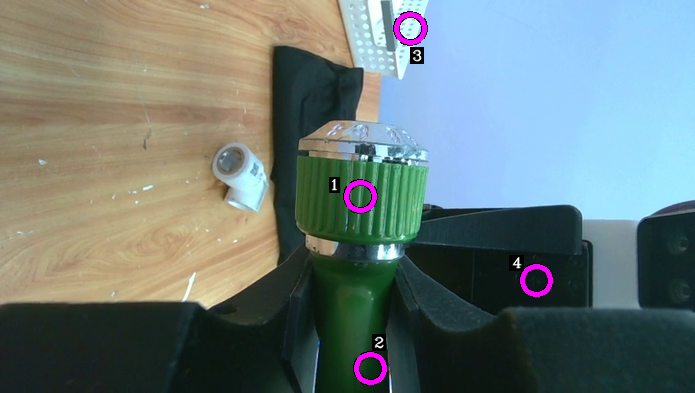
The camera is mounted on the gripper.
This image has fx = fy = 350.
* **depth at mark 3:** 63 cm
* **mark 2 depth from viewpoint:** 9 cm
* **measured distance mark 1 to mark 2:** 5 cm
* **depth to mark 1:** 9 cm
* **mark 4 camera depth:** 16 cm
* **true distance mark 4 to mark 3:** 59 cm
